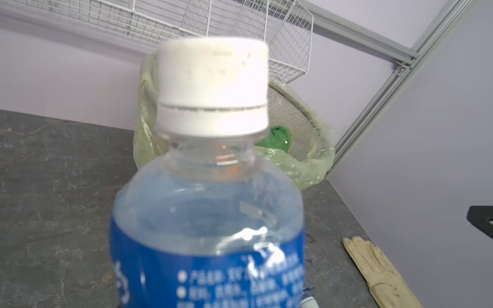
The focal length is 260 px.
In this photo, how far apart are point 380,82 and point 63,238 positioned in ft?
2.94

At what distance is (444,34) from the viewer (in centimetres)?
77.8

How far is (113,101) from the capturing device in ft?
1.93

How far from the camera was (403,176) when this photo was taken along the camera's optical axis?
819mm

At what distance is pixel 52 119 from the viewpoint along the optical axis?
21.23 inches

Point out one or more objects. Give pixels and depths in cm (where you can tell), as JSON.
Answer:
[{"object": "plastic bottle", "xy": [208, 244]}, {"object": "pale glove", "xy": [399, 297], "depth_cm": 64.9}]

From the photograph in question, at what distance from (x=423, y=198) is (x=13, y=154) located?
3.137 ft

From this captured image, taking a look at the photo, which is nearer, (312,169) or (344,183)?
(312,169)

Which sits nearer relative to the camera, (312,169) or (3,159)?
(312,169)

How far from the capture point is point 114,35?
509 millimetres

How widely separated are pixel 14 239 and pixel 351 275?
0.67 meters

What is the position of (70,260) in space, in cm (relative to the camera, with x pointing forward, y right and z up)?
(36.6, -26.9, -15.3)

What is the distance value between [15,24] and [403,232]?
3.330 ft

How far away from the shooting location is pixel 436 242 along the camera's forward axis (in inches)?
28.86

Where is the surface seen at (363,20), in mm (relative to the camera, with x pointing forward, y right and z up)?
(703, 279, 307)

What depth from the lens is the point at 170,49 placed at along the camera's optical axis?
0.06m

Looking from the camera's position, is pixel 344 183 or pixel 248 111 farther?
pixel 344 183

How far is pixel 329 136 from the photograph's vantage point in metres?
0.38
